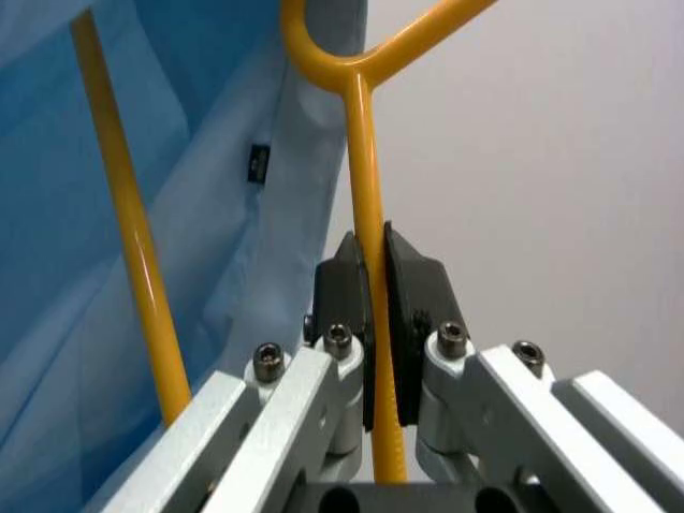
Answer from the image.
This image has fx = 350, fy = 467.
real distance the spot at (x=514, y=318) to the spot at (x=322, y=81):
597 millimeters
real distance the spot at (x=353, y=107) to the spot at (x=653, y=387):
732 millimeters
real distance the spot at (x=634, y=371) to the spot at (x=500, y=338):
233 millimeters
viewer distance to the spot at (x=514, y=318):
626 millimeters
